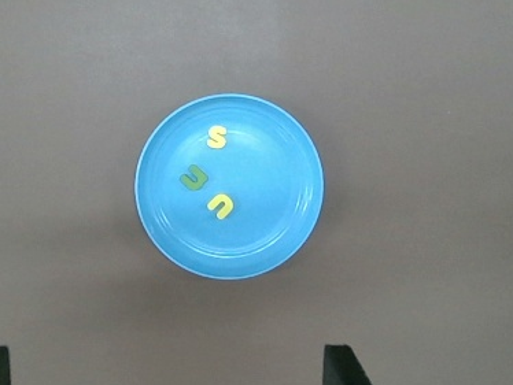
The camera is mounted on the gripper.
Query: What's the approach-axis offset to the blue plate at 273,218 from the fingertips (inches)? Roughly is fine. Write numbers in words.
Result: sixteen inches
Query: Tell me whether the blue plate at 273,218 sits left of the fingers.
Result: no
